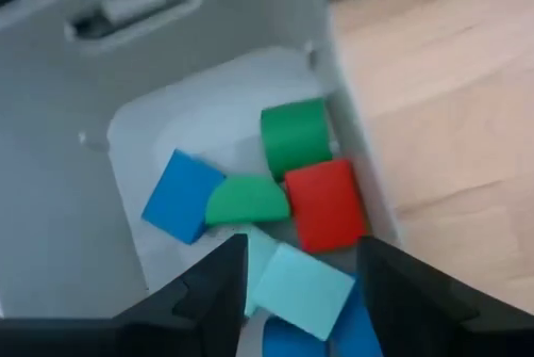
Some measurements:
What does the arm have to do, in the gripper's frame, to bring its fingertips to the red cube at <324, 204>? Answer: right by 1.3 cm, up by 0.1 cm, forward by 4.3 cm
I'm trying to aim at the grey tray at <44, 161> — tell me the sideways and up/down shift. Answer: left by 11.2 cm, up by 1.7 cm
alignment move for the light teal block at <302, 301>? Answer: right by 0.3 cm, down by 3.4 cm
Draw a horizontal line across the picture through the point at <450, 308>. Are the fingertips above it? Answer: yes
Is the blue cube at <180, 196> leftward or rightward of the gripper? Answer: left
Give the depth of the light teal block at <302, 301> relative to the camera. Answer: 14.3 cm
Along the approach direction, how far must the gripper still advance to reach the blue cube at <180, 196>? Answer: 5.9 cm
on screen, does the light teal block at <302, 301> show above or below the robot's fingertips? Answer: below
